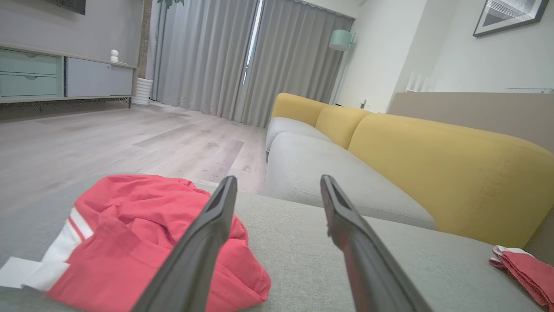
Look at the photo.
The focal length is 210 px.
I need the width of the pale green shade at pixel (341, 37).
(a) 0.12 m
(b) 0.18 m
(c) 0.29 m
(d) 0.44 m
c
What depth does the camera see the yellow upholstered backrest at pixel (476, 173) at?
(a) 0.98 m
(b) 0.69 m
b
